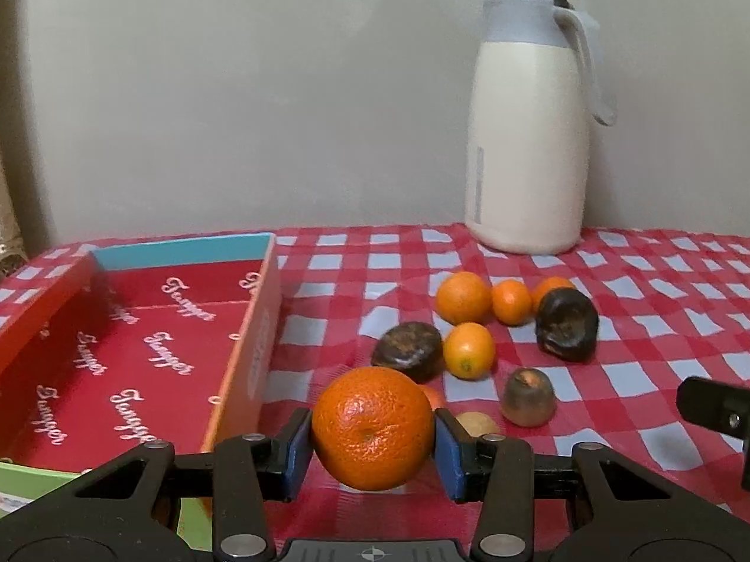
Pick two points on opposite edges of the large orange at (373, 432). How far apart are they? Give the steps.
True span ≈ 3.9 cm
Edge pixels: (373, 366), (373, 491)
Span in the image = 491 − 366 = 125 px
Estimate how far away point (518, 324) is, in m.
0.30
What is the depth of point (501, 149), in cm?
37.9
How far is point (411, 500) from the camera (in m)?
0.18
